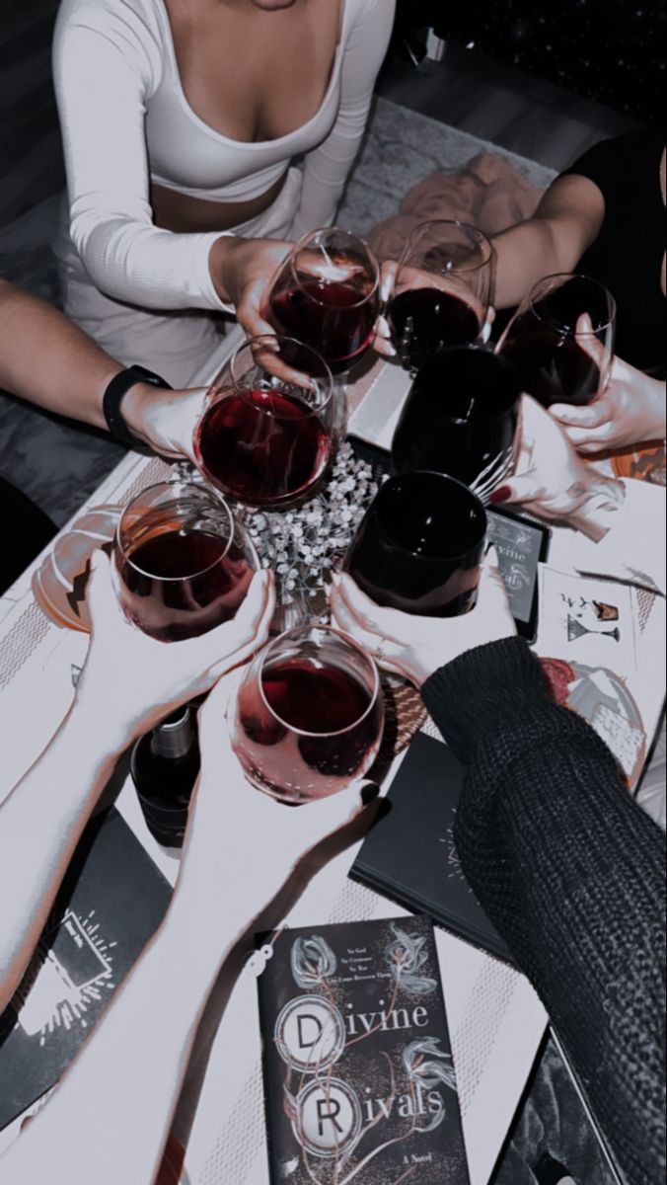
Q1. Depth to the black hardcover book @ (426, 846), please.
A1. 38.3 inches.

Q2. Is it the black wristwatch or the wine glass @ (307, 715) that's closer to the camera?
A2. The wine glass.

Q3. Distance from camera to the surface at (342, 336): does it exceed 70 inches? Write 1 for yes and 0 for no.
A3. 0

